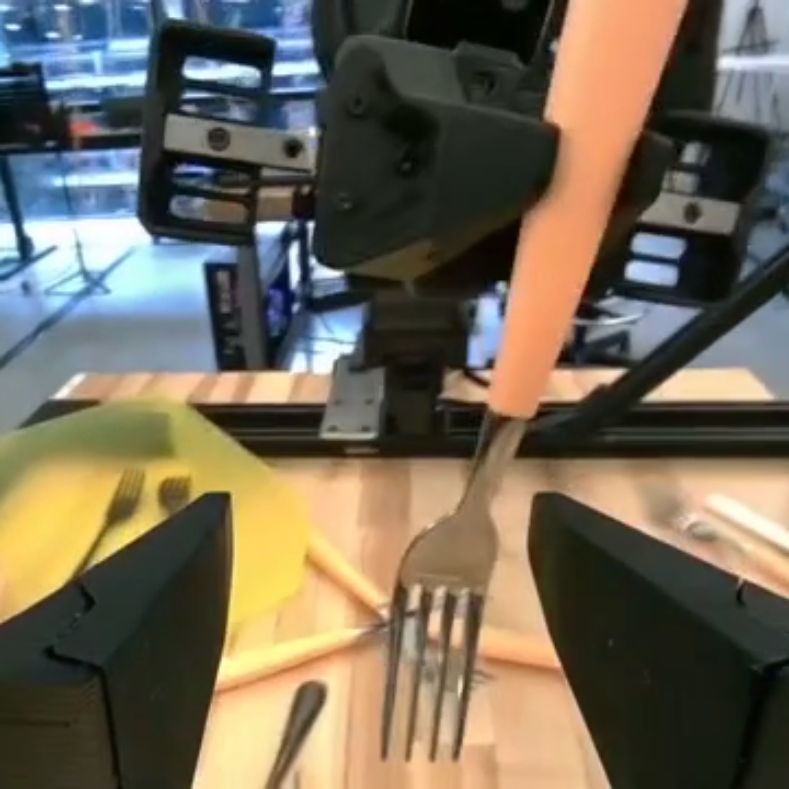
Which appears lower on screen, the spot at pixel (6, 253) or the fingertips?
the fingertips
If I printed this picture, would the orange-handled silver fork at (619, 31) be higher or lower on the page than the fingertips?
higher
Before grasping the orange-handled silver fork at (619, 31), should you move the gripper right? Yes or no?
yes
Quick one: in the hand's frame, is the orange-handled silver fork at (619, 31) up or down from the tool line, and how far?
up: 74 mm
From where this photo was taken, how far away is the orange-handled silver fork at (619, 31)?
121 mm
